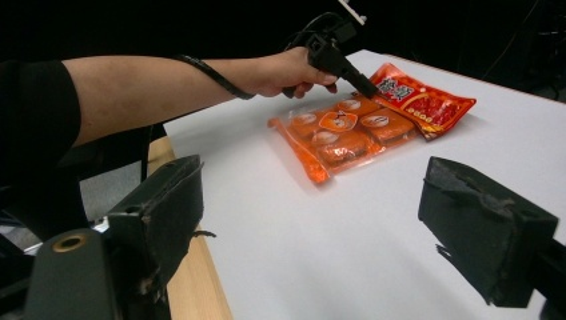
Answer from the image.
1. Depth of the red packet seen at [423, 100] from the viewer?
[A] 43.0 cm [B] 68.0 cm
[A]
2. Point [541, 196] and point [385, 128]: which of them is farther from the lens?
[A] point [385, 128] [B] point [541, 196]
[A]
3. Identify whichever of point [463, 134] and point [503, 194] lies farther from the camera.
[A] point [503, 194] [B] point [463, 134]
[B]
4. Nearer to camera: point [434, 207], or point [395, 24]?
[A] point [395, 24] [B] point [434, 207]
[B]
